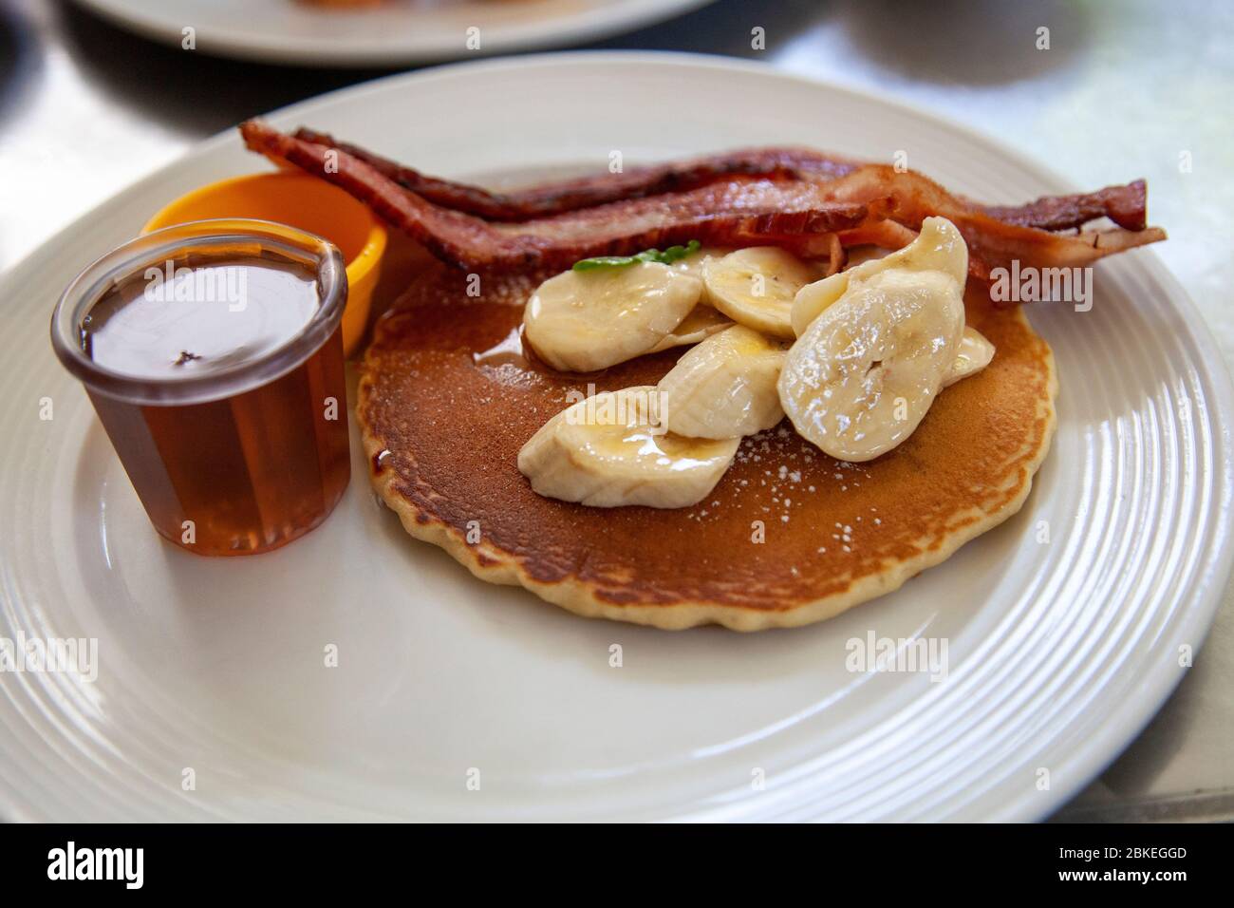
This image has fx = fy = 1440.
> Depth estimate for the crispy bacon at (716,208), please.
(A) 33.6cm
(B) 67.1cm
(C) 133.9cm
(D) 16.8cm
A
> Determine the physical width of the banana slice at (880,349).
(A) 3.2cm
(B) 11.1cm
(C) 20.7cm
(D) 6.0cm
A
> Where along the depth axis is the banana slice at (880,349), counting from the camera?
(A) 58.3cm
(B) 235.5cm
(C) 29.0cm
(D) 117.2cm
C
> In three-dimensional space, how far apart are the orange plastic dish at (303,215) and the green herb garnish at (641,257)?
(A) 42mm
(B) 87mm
B
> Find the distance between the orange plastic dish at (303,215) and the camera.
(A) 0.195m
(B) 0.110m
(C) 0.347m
C
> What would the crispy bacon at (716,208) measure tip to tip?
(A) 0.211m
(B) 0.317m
A
